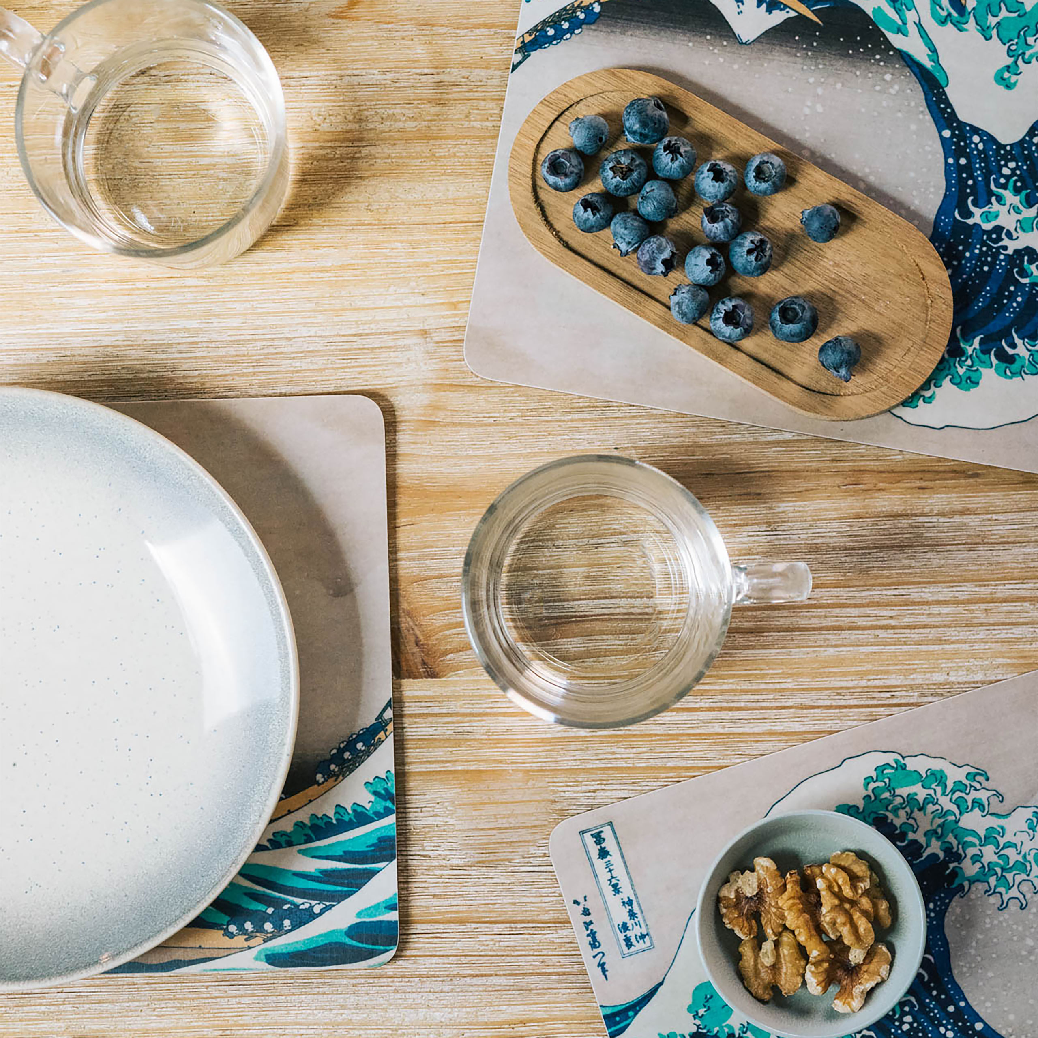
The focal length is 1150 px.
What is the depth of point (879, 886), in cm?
41.5
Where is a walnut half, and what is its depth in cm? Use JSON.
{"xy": [803, 914], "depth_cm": 40.8}
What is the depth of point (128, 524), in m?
0.413
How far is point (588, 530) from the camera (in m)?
0.431
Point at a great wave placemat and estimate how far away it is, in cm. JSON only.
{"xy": [339, 686], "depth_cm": 42.6}
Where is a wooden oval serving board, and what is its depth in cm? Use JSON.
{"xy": [829, 274], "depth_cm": 42.1}
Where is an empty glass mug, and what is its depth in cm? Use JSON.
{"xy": [605, 592], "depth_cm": 43.0}
